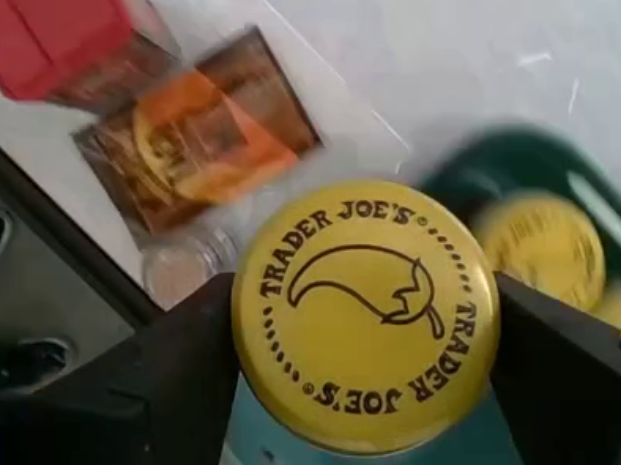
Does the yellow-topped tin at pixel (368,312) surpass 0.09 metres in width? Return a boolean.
False
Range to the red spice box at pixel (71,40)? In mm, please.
219 millimetres
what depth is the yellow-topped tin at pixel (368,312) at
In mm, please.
92 millimetres
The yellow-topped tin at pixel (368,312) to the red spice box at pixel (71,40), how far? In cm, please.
19.3 centimetres
